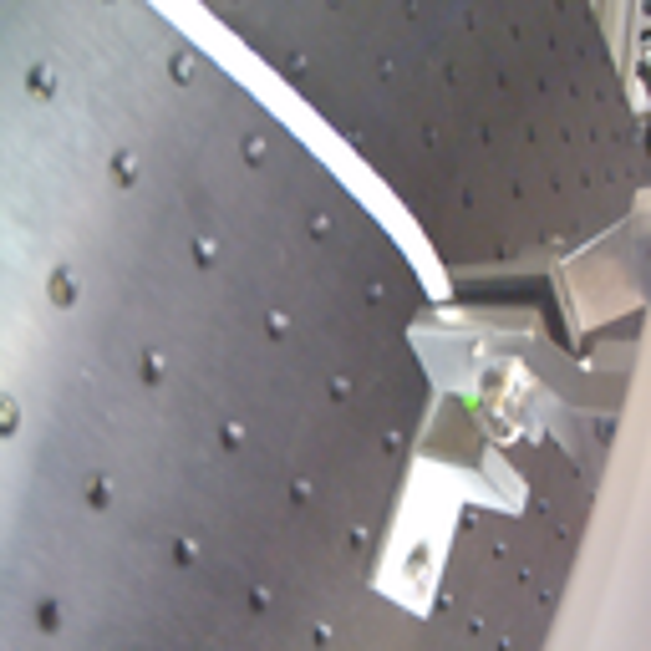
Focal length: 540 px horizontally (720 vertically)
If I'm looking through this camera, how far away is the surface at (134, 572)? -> 0.116m, roughly.
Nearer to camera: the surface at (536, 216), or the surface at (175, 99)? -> The nearer one is the surface at (175, 99).
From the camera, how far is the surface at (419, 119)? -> 0.173m or so.
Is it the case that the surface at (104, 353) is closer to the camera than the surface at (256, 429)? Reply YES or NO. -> YES
